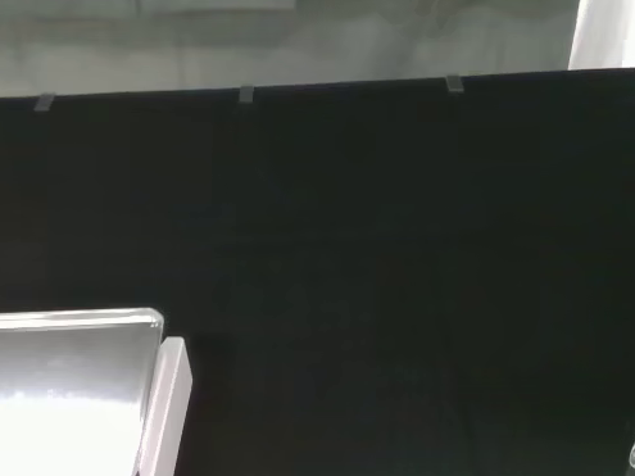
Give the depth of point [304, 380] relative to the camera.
Approx. 63.4 cm.
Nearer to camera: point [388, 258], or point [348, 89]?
Point [388, 258].
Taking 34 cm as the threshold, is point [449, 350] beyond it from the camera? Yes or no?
Yes.
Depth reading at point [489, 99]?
Approx. 99.9 cm.
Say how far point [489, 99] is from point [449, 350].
Approx. 44.7 cm.
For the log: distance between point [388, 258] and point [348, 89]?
Approx. 34.9 cm.
